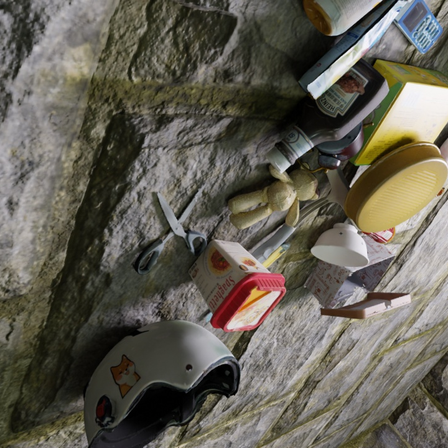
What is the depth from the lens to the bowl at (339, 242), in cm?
114.7
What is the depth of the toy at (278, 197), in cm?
89.8
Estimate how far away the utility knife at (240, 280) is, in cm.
107.8
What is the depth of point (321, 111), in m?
0.788
